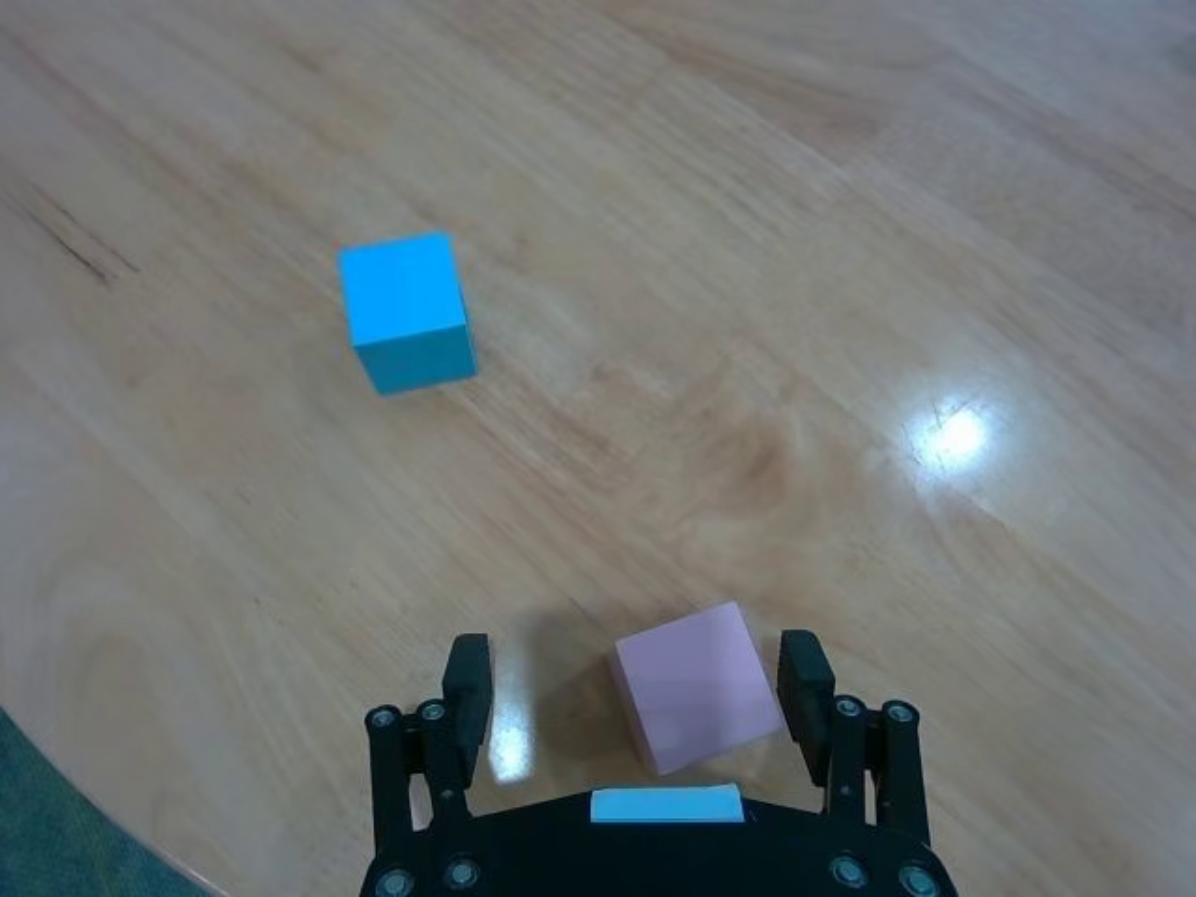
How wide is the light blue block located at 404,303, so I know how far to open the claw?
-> 3.0 centimetres
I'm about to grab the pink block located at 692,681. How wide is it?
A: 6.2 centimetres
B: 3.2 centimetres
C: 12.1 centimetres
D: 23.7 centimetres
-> B
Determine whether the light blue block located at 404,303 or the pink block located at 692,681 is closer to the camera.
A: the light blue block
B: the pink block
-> B
